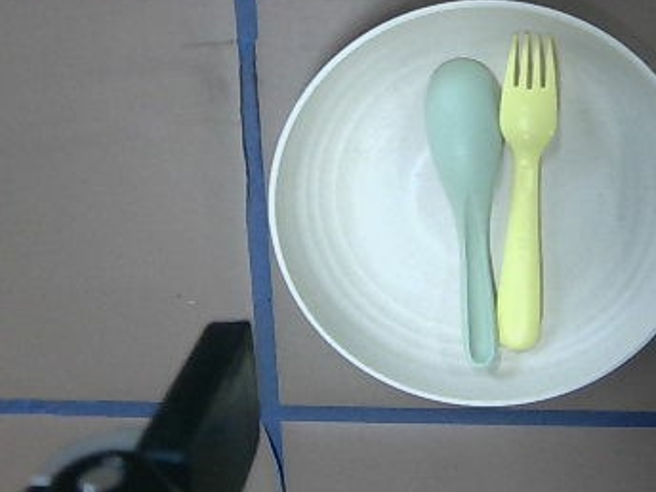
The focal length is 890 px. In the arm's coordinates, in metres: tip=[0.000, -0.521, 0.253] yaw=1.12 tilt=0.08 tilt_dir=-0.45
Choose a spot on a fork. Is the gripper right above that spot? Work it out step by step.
Fork: at (529, 86)
Going straight down, the gripper lands at: (495, 51)
Error right in the image ≈ 0.014 m
Error up in the image ≈ -0.013 m
Image right, in the arm's axes = (cos(yaw), sin(yaw)) = (cos(1.12), sin(1.12)) = (0.436, 0.900)
Image up, in the arm's axes = (-sin(yaw), cos(yaw)) = (-0.900, 0.436)
Move = error right · image right + error up · image up = 0.014 · (0.436, 0.900) + (-0.013) · (-0.900, 0.436) = (0.018, 0.007) m
Goal = tip + move = (0.000, -0.521) + (0.018, 0.007) = (0.018, -0.514) m
Length of the move = √(0.018² + 0.007²) = 0.019 m
Lined up (within 0.02 m)? 0.019 < 0.02, so yes
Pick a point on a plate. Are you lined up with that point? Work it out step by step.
Plate: at (359, 216)
Going straight down, the gripper lands at: (495, 51)
Error right in the image ≈ -0.065 m
Error up in the image ≈ -0.078 m
Image right, in the arm's axes = (cos(yaw), sin(yaw)) = (cos(1.12), sin(1.12)) = (0.436, 0.900)
Image up, in the arm's axes = (-sin(yaw), cos(yaw)) = (-0.900, 0.436)
Move = error right · image right + error up · image up = -0.065 · (0.436, 0.900) + (-0.078) · (-0.900, 0.436) = (0.042, -0.093) m
Goal = tip + move = (0.000, -0.521) + (0.042, -0.093) = (0.042, -0.614) m
Length of the move = √(0.042² + (-0.093)²) = 0.102 m
Lined up (within 0.02 m)? 0.102 ≥ 0.02, so no
